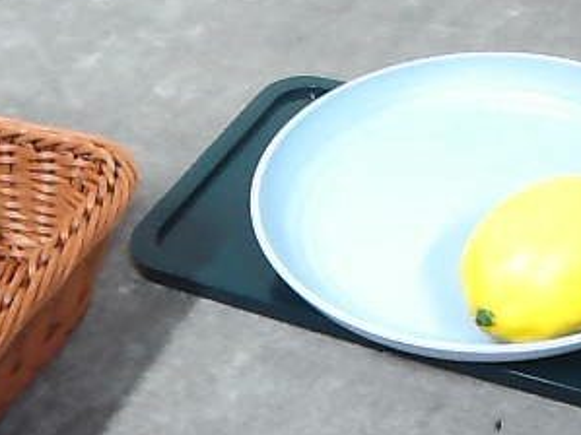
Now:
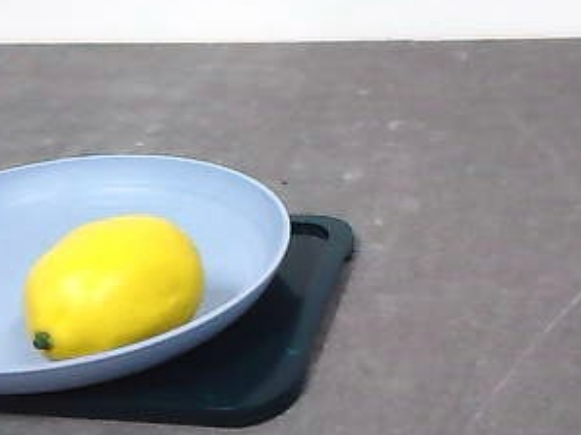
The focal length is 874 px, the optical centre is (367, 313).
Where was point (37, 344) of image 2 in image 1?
[480, 321]
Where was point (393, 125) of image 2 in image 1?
out of view
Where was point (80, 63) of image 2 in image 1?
out of view
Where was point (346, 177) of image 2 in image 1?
out of view
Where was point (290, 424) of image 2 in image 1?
out of view
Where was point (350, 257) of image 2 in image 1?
out of view
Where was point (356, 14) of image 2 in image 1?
out of view
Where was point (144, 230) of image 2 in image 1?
out of view
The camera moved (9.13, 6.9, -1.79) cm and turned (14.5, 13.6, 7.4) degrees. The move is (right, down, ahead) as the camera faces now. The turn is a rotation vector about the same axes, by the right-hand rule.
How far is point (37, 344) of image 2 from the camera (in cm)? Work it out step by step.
Match in image 1: (480, 321)
Lens distortion: small
Corrected for the turn = (480, 321) rotated by (-14.5, -13.6, -7.4) degrees = (286, 546)
Shift in x = 286 - 37 = 249 px
Pixels from centre = 286 - 367 = -81 px
Depth = (focal length · move right - pixels from centre · move ahead) / shift = (874 · 9.13 - (-81) · (-1.79)) / 249 = (7979.62 - 144.99) / 249 = 7834.63 / 249 = 31.5 cm
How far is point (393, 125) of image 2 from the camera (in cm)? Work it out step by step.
Match in image 1: out of view, so can't triangulate
Estimated depth ≈ 57.9 cm
